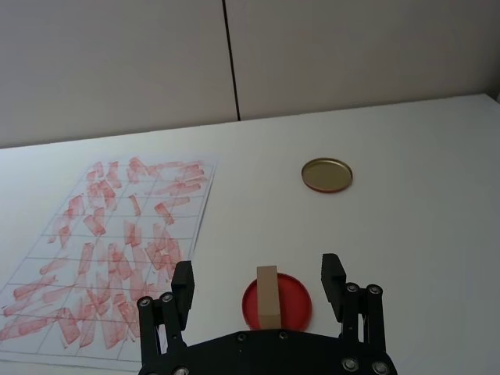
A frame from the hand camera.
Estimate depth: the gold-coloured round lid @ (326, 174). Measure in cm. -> Approx. 40.1 centimetres
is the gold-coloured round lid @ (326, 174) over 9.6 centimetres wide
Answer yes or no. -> No
